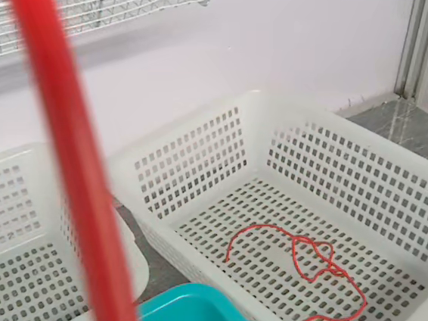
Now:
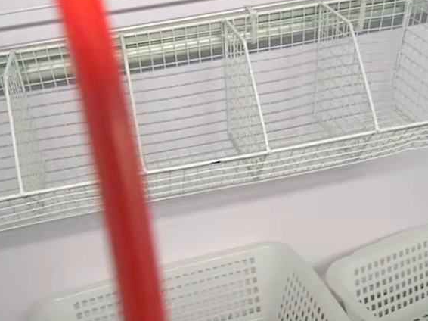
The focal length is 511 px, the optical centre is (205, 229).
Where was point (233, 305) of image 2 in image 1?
[4, 225]
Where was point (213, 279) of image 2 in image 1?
out of view
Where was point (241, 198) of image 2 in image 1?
out of view
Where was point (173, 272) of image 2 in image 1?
out of view
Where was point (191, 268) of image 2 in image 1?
out of view
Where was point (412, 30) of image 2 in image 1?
out of view
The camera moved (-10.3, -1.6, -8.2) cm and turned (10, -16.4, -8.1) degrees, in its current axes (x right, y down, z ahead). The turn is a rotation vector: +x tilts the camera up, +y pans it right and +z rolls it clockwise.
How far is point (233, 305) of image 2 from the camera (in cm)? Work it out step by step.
In image 1: (4, 225)
Lens distortion: small, but non-square pixels can throw off triangulation
Depth by eye ≈ 71.6 cm
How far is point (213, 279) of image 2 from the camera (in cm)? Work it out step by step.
In image 1: out of view, so can't triangulate
Depth by eye ≈ 69.8 cm
